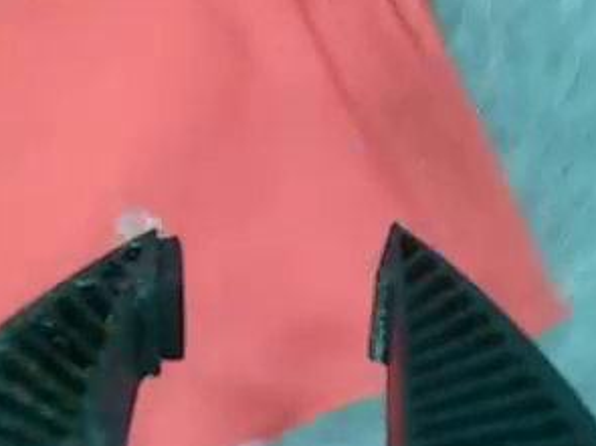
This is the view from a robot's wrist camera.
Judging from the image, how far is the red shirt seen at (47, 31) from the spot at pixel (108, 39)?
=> 1.3 cm
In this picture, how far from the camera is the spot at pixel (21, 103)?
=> 19.7 cm
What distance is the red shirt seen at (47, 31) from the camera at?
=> 19.4 cm
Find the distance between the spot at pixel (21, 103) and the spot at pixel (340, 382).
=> 9.9 cm
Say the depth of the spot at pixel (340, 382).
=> 22.3 cm
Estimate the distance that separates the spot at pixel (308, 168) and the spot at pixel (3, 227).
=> 7.0 cm
